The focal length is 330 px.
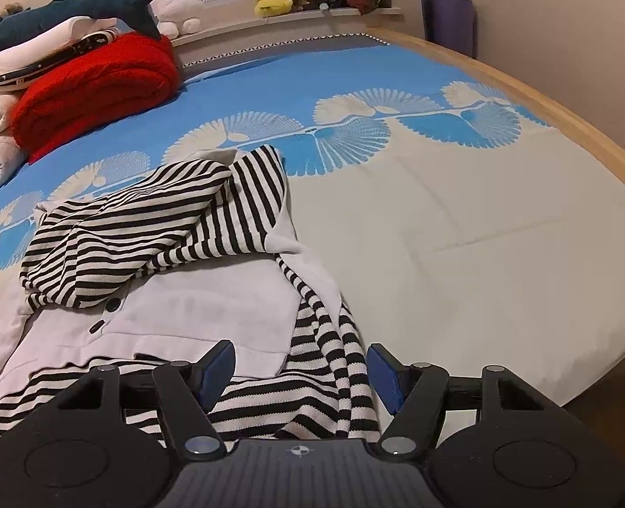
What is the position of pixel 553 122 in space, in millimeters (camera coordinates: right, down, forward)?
(489, -273, 505)

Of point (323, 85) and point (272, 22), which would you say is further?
point (272, 22)

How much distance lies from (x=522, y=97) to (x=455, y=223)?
490 millimetres

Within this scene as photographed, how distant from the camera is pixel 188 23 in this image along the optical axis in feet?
3.62

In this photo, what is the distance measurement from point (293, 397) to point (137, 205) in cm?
29.2

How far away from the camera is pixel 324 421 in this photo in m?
0.20

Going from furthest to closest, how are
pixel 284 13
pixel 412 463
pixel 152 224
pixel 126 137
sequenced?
1. pixel 284 13
2. pixel 126 137
3. pixel 152 224
4. pixel 412 463

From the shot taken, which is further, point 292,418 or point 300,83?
point 300,83

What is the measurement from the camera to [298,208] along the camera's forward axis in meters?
0.40

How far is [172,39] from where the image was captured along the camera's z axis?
1110mm

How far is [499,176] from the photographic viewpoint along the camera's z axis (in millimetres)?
410

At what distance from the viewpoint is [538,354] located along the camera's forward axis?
0.23 metres

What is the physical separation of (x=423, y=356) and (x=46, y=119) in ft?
3.69

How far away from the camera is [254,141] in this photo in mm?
554

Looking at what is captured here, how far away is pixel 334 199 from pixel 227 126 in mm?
356

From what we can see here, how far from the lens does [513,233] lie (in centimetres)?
33.1

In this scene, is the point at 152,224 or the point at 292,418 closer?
the point at 292,418

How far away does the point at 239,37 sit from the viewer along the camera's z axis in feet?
3.80

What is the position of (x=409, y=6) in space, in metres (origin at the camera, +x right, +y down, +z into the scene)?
(0.437, -1.107, 1.136)

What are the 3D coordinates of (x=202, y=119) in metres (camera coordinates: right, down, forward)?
(-0.244, -0.305, 0.680)

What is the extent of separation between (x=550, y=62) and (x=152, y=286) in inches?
49.30

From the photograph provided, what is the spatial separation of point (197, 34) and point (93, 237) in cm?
120.9

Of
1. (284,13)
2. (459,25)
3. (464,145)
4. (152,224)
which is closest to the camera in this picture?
(152,224)
